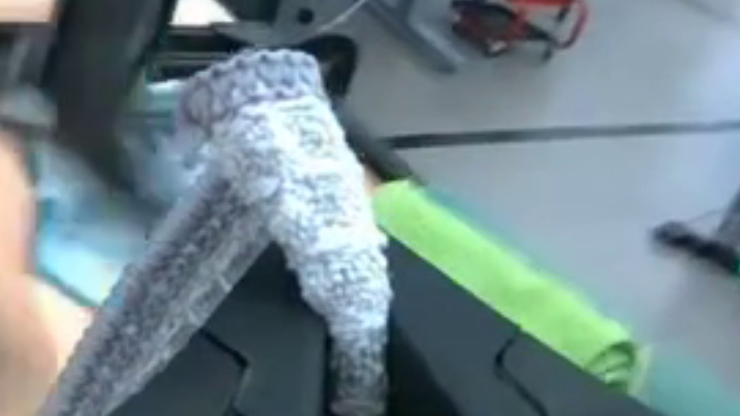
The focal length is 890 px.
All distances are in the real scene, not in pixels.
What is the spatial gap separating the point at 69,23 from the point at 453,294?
0.19 m

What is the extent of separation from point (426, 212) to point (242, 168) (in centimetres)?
40.2

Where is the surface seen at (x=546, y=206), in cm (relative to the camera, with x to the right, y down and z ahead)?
(48.1, -1.2, 260.2)

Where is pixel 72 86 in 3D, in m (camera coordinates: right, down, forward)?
(-0.085, -0.035, 0.244)

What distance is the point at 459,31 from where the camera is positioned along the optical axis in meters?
3.46

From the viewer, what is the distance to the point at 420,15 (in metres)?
3.38

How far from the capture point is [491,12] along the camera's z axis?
3445mm

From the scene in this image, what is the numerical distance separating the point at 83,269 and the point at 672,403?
33.4cm

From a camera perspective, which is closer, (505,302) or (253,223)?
(253,223)

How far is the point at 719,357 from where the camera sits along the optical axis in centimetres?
229.1

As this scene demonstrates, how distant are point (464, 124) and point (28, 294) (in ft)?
8.04

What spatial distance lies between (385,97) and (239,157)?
275.9 centimetres

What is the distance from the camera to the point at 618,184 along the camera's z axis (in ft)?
9.41

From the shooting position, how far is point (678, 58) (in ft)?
13.52

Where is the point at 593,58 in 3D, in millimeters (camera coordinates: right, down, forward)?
(899, -622, 3761)

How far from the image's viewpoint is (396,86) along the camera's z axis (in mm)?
2920

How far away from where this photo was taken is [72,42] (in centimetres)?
23.9

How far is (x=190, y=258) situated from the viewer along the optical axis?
10.0 centimetres

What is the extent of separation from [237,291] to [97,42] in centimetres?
17.2
